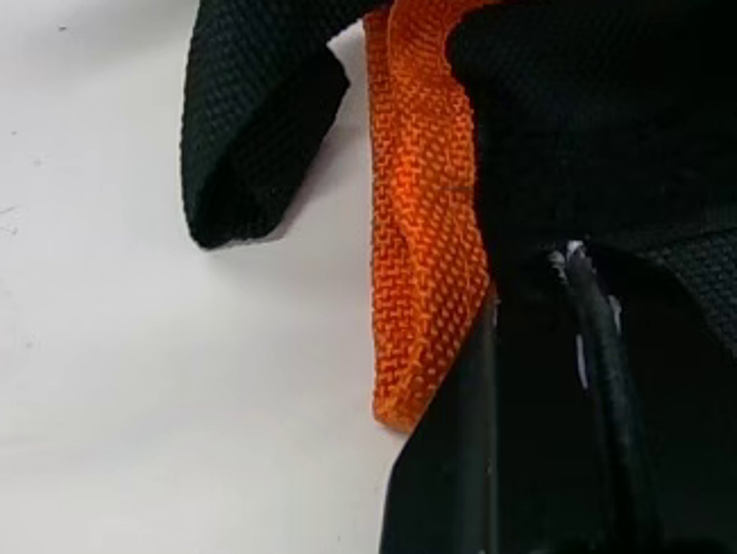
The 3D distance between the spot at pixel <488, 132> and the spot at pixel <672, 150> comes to 0.9 in.
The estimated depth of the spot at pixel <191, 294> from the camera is 4.4 in.
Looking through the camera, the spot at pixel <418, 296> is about 3.9 in away.
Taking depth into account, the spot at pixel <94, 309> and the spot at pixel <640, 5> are 3.0 in apart.
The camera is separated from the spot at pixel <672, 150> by 4.0 in.
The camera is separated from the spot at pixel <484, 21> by 4.3 in.
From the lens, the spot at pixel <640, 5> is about 4.1 in away.
